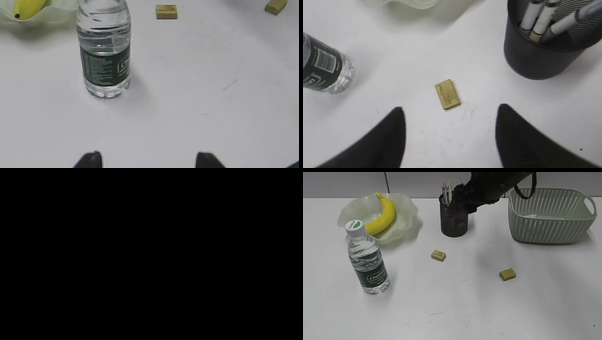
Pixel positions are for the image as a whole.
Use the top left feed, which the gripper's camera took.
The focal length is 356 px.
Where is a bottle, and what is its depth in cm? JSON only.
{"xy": [103, 37], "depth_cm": 36.7}
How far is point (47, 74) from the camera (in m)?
0.465
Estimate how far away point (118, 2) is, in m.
0.355
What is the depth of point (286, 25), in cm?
54.3
